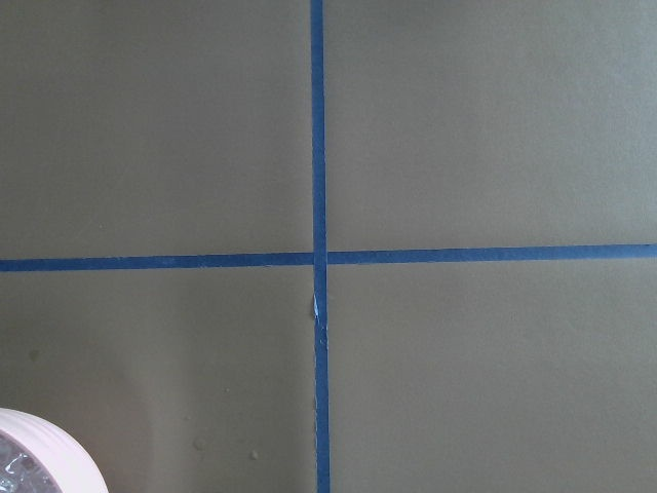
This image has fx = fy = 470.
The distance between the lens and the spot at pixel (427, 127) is 374 mm.
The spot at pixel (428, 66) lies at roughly 377 mm from the camera.
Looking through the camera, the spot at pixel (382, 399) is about 360 mm away.
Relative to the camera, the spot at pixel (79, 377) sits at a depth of 375 mm.
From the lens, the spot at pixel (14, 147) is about 392 mm away.
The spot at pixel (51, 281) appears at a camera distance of 382 mm.
